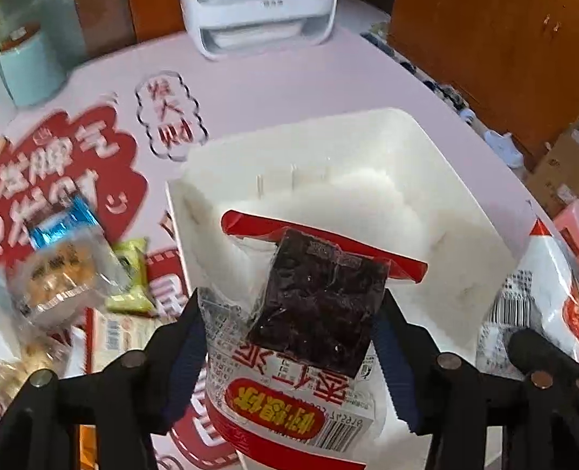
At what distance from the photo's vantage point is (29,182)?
1.142ft

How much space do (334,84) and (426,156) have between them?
0.237 m

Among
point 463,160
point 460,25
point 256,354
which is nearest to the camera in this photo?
point 256,354

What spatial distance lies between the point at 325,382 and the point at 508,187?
427 millimetres

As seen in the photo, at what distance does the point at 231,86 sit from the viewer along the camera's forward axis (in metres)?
0.458

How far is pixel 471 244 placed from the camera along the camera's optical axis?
0.273m

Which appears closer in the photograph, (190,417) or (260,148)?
(190,417)

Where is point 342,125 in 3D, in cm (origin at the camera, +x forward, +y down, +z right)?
(30.9, -10.6, 5.2)

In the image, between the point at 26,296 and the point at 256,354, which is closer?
the point at 256,354

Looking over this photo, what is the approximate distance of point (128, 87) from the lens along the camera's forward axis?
45.6cm

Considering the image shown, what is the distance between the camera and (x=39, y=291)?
0.229 metres

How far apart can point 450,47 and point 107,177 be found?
6.461 ft

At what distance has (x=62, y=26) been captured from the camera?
0.451 meters

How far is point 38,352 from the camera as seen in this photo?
0.718ft

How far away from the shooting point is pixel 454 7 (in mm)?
1373

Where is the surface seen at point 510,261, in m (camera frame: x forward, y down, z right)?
(0.230, 0.025, 0.182)

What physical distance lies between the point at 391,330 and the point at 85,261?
268 mm

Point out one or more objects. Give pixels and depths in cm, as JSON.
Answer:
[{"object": "red-and-white packet", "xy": [291, 407], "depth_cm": 9.3}, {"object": "dark packet", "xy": [317, 305], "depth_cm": 10.3}, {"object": "white bin", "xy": [463, 192], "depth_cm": 26.7}]
